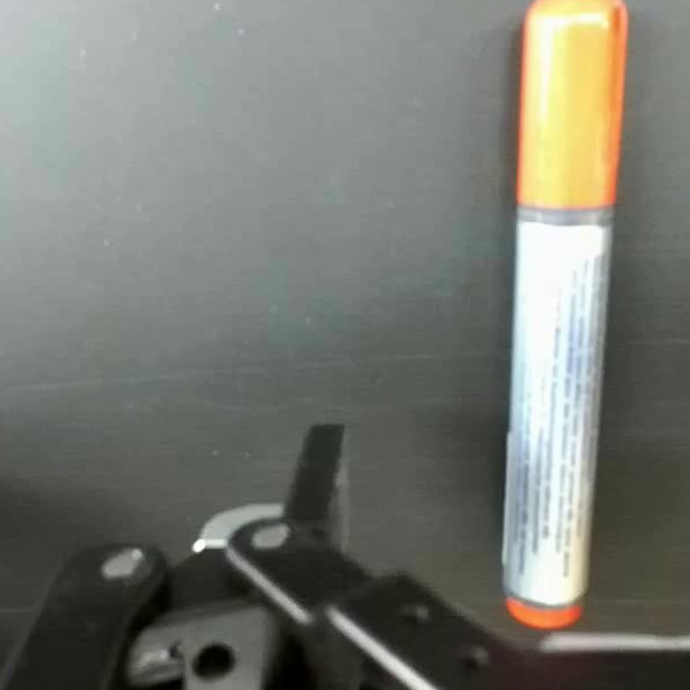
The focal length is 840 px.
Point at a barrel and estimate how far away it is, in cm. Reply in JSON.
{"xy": [555, 405], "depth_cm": 17.0}
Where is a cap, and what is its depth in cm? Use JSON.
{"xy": [570, 101], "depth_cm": 15.0}
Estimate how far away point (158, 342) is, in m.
0.184
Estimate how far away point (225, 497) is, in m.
0.197
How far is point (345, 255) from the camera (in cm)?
17.6
